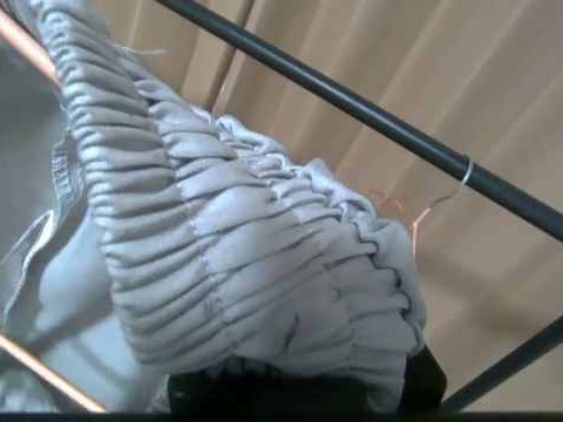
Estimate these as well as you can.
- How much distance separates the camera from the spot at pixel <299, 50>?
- 591 millimeters
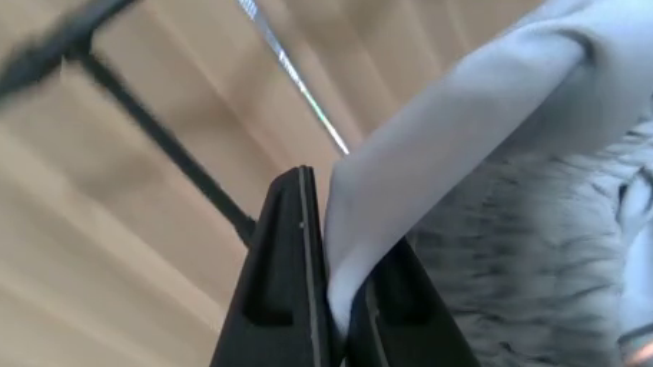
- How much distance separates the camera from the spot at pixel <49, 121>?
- 596 millimeters
